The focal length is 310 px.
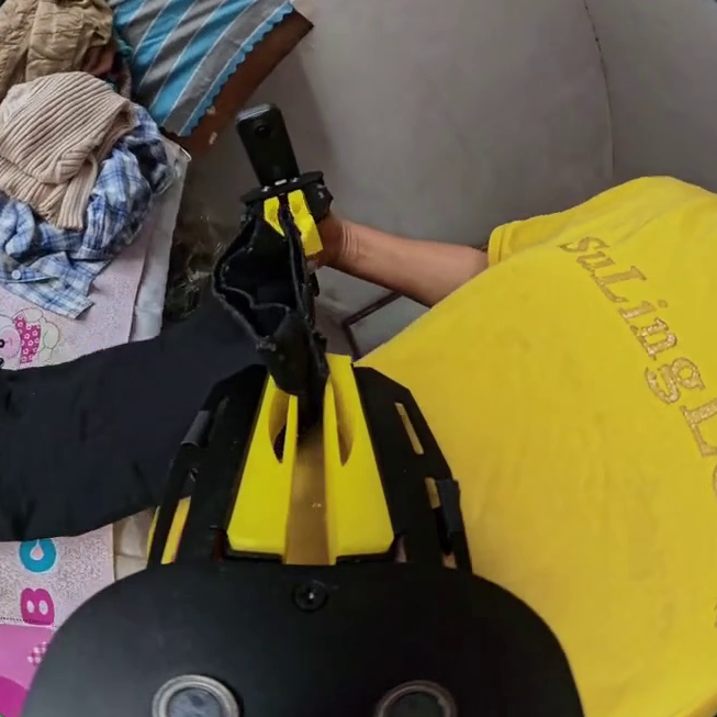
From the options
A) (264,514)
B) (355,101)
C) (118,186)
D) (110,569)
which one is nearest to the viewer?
(264,514)

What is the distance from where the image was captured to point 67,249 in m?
0.292

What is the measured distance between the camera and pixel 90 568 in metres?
0.188

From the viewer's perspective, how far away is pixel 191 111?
1.940 feet

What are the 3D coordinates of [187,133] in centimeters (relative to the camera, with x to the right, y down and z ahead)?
(-45.2, -64.8, 64.4)

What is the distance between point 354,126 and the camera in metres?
1.100

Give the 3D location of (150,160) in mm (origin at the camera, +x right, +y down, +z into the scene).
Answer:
(-371, -380, 421)

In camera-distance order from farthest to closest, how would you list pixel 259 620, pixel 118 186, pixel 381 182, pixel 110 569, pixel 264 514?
pixel 381 182 → pixel 118 186 → pixel 110 569 → pixel 264 514 → pixel 259 620

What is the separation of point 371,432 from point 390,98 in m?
1.429

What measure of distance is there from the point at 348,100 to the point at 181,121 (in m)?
0.708

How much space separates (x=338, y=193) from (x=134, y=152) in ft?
3.633

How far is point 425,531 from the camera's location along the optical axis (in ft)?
0.218

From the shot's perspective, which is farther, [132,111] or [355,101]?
[355,101]

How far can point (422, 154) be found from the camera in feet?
4.133

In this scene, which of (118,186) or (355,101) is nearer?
(118,186)

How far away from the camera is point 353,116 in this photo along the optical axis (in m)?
1.059

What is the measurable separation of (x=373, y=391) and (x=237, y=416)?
1.82 inches

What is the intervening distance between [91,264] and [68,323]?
11.5 cm

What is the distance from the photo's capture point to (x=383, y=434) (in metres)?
0.090

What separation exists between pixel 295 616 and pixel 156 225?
2.098ft

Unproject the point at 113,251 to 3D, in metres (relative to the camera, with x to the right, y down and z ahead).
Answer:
(-0.373, -0.172, 0.363)

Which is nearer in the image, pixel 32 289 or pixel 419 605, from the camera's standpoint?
pixel 419 605

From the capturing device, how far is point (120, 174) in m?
0.332
